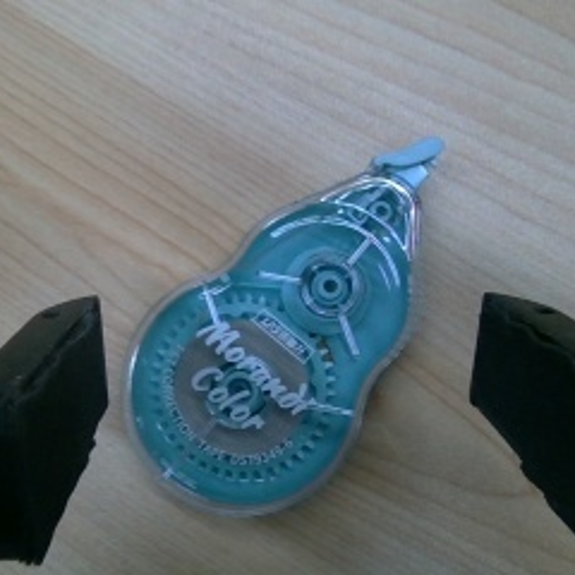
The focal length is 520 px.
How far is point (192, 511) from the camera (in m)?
0.118
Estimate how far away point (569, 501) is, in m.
0.072
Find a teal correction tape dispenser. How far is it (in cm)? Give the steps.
Location: (267, 343)
Endpoints: (244, 239), (365, 394)
Size in the image = sqrt((365 - 244)^2 + (394 - 239)^2) = 197 px
Actual size ≈ 4.1 cm
Depth = focal length * actual size / size in the image = 520 * 4.1 / 197 = 10.8 cm
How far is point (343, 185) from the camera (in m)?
0.116
